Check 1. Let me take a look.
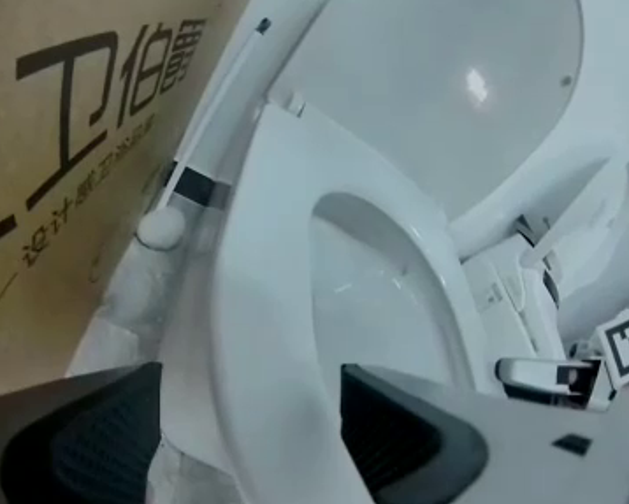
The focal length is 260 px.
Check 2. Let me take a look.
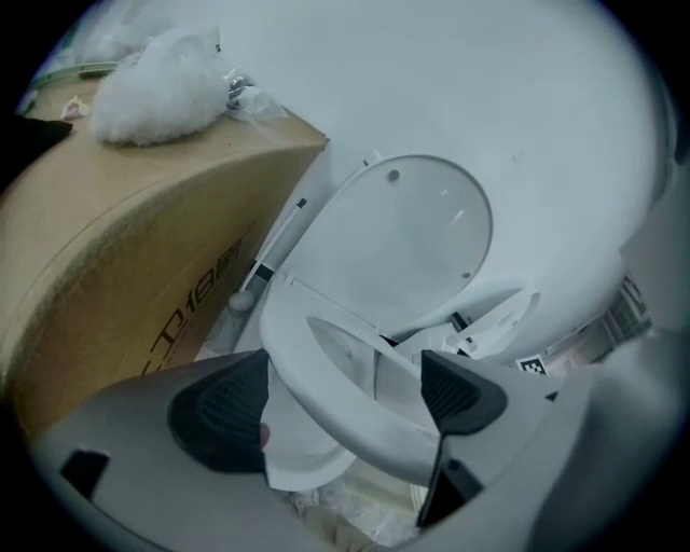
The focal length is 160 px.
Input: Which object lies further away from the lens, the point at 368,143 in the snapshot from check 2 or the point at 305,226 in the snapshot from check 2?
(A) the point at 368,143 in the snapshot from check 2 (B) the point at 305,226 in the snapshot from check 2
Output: B
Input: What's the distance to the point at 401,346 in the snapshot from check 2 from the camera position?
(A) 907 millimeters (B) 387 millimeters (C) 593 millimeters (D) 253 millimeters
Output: A
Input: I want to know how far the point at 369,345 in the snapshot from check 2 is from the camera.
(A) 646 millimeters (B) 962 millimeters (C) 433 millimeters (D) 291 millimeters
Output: C
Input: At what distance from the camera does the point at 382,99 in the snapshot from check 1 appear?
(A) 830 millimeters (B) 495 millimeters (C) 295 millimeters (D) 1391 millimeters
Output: C
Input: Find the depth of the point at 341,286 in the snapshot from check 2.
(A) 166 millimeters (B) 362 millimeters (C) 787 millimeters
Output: B
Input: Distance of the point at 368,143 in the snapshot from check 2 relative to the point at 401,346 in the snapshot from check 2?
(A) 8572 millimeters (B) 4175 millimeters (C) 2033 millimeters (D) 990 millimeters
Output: D
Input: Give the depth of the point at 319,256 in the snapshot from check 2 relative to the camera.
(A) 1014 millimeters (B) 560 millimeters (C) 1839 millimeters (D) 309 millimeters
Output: D
